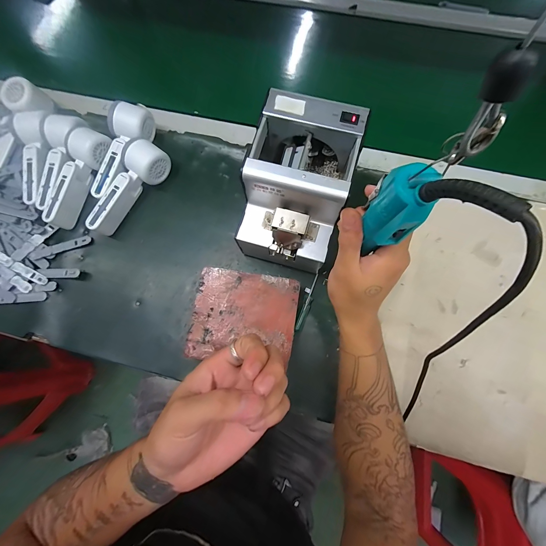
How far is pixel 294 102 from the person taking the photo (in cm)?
30.5

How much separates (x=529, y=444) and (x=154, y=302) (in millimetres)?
568

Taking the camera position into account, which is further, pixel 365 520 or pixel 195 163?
pixel 195 163

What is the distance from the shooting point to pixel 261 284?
1.226 ft

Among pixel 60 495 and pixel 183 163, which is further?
pixel 183 163

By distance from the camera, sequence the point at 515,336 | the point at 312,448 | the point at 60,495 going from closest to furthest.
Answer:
1. the point at 60,495
2. the point at 515,336
3. the point at 312,448

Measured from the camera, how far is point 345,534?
0.985ft

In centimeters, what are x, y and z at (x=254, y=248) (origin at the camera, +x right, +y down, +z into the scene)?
(-3.0, -3.9, 42.4)

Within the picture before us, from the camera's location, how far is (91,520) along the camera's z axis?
0.252m

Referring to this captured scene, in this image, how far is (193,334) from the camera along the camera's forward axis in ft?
1.188

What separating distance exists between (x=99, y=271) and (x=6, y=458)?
134.5 centimetres

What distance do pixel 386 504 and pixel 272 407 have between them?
0.697 feet

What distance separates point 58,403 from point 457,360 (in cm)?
132.3

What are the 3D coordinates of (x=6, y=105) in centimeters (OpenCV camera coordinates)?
(-44.5, -28.0, 43.5)

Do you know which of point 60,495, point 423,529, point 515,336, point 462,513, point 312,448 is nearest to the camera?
point 60,495

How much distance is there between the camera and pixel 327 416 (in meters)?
0.369

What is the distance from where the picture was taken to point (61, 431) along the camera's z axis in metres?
1.092

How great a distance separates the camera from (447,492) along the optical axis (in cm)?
95.3

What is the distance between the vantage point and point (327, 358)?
1.265 ft

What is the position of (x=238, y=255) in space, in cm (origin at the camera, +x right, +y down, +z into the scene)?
(-5.6, -2.9, 42.8)

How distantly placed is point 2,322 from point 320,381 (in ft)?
1.631

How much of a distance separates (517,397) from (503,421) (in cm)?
3.9

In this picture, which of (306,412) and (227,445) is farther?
(306,412)
